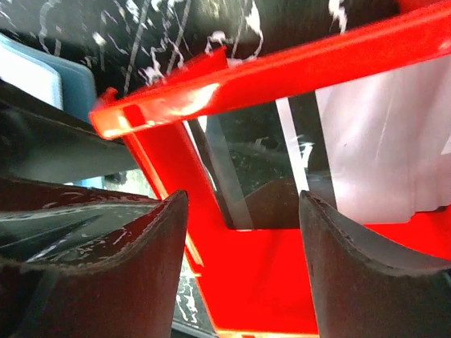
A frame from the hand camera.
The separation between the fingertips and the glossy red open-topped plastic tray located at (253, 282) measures 5.9 centimetres.
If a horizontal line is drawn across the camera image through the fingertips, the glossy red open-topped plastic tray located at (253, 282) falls below it.
